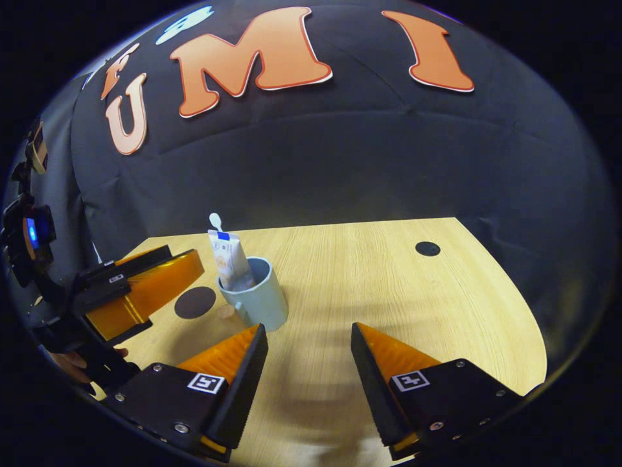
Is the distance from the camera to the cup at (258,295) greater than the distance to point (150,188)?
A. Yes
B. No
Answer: B. No
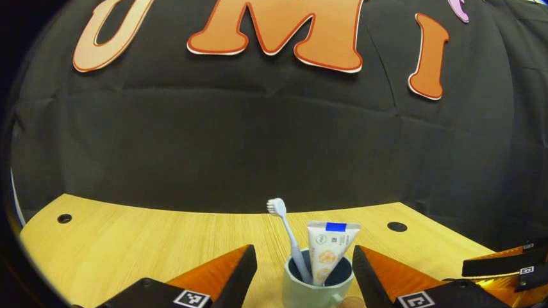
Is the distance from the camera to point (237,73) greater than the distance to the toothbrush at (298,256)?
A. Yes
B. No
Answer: A. Yes
